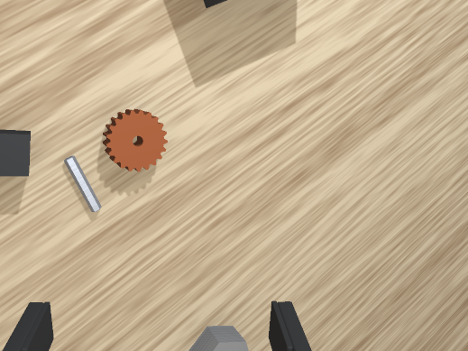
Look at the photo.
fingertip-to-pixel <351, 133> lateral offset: Right by 14.7 centimeters
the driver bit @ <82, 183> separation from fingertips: 10.2 centimeters
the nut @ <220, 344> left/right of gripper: Right
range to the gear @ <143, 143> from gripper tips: 10.5 centimeters
